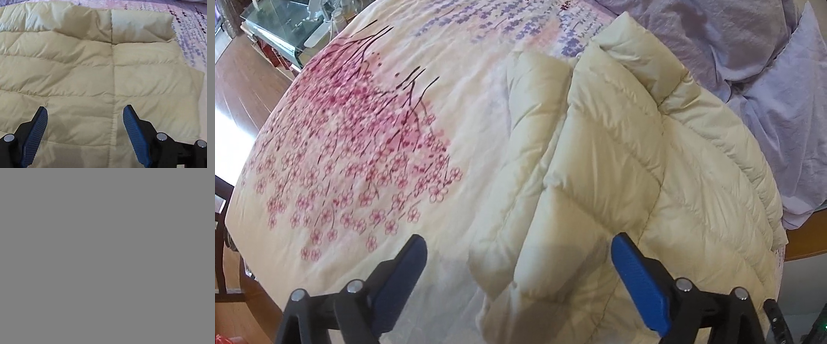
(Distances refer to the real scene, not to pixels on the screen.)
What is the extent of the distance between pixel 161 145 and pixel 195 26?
322 mm

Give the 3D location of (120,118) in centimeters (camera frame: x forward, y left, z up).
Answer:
(14.3, -1.7, -3.5)

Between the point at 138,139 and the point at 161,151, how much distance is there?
20mm

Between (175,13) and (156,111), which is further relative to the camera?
(175,13)

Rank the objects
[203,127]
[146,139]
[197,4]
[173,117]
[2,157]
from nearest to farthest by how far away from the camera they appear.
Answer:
[2,157] → [146,139] → [173,117] → [203,127] → [197,4]

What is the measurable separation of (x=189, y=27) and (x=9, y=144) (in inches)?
14.18

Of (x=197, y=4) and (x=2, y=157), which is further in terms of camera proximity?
(x=197, y=4)

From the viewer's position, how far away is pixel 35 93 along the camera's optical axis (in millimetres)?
148

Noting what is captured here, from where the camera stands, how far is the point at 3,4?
1.059ft

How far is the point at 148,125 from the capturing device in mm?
92

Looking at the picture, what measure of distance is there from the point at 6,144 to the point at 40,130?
0.03 metres

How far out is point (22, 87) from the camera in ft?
0.48

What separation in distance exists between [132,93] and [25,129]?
11.2 cm

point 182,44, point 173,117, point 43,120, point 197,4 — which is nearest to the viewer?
point 43,120

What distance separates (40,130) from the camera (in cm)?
9.4

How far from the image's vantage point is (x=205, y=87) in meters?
0.21

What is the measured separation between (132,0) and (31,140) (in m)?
0.35

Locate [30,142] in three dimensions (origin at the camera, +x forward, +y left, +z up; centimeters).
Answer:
(7.4, 4.2, -3.6)

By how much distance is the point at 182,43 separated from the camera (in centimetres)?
25.0

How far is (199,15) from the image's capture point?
296 mm

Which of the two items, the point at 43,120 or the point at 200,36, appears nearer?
the point at 43,120

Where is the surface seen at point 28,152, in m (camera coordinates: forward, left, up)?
(0.070, 0.042, -0.041)

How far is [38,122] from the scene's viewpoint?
0.301 feet
